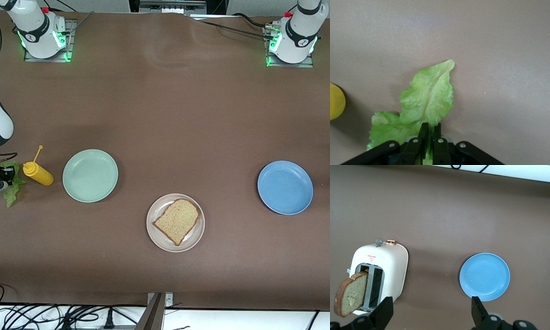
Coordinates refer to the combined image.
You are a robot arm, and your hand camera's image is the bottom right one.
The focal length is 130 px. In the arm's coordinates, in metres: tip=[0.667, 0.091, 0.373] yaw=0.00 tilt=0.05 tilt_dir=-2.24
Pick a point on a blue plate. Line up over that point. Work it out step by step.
Blue plate: at (485, 276)
Where the gripper would land: (441, 252)
Gap right in the image ~ 0.174 m
Gap up in the image ~ -0.104 m
Image right, in the arm's axes = (cos(yaw), sin(yaw)) = (cos(0.00), sin(0.00)) = (1.000, 0.000)
Image up, in the arm's axes = (-sin(yaw), cos(yaw)) = (0.000, 1.000)
Move = gap right * image right + gap up * image up = 0.174 * (1.000, 0.000) + (-0.104) * (0.000, 1.000) = (0.174, -0.104) m
Goal = tip + move = (0.667, 0.091) + (0.174, -0.104) = (0.841, -0.013) m
Length of the move = sqrt(0.174**2 + (-0.104)**2) = 0.203 m
Lined up to begin with (within 0.02 m)? 0.203 >= 0.02, so no
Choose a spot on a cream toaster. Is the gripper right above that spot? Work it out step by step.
Cream toaster: at (390, 268)
Where the gripper would land: (441, 252)
Gap right in the image ~ -0.146 m
Gap up in the image ~ -0.021 m
Image right, in the arm's axes = (cos(yaw), sin(yaw)) = (cos(0.00), sin(0.00)) = (1.000, 0.000)
Image up, in the arm's axes = (-sin(yaw), cos(yaw)) = (0.000, 1.000)
Move = gap right * image right + gap up * image up = -0.146 * (1.000, 0.000) + (-0.021) * (0.000, 1.000) = (-0.146, -0.021) m
Goal = tip + move = (0.667, 0.091) + (-0.146, -0.021) = (0.521, 0.070) m
Length of the move = sqrt((-0.146)**2 + (-0.021)**2) = 0.148 m
Lined up (within 0.02 m)? 0.148 >= 0.02, so no
